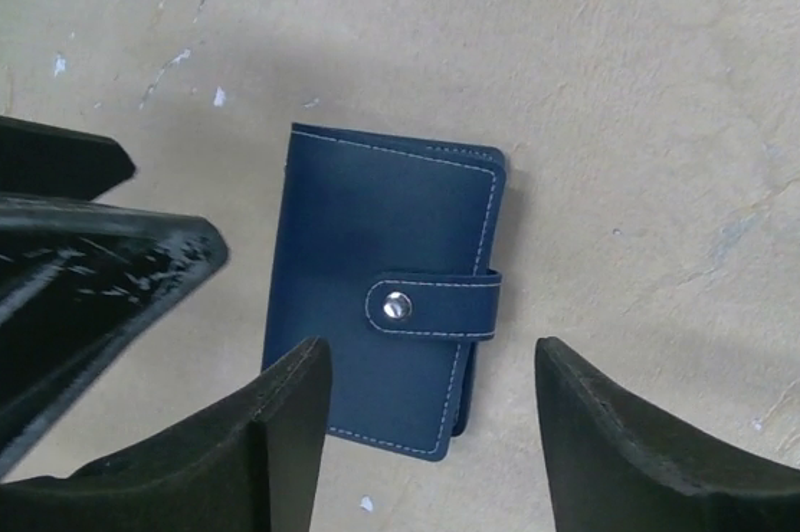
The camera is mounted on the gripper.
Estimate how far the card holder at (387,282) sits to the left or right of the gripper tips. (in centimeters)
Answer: 1.5 cm to the left
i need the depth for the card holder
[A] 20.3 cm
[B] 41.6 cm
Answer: A
